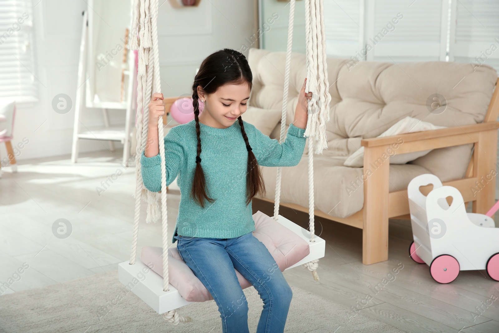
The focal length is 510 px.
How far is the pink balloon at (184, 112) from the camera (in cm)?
339.6
